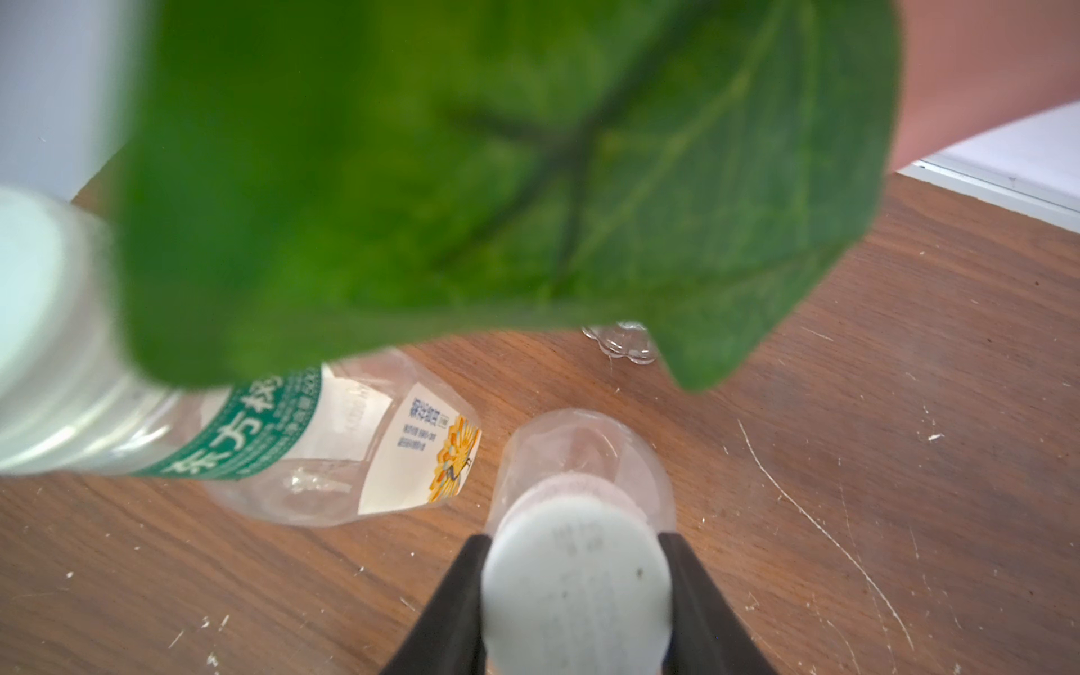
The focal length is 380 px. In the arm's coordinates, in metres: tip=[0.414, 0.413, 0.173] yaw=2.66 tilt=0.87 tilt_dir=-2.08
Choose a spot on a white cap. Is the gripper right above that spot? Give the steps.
White cap: pixel (575, 583)
Where the gripper would land: (561, 555)
Error right in the image ≈ 0.001 m
Error up in the image ≈ -0.003 m
Image right, in the arm's axes = (cos(yaw), sin(yaw)) = (cos(2.66), sin(2.66)) = (-0.886, 0.463)
Image up, in the arm's axes = (-sin(yaw), cos(yaw)) = (-0.463, -0.886)
Move = error right * image right + error up * image up = 0.001 * (-0.886, 0.463) + (-0.003) * (-0.463, -0.886) = (0.001, 0.003) m
New position = tip + move = (0.414, 0.413) + (0.001, 0.003) = (0.415, 0.416) m
Length of the move = sqrt(0.001^2 + 0.003^2) = 0.003 m
Lined up (within 0.02 m)? 0.003 < 0.02, so yes
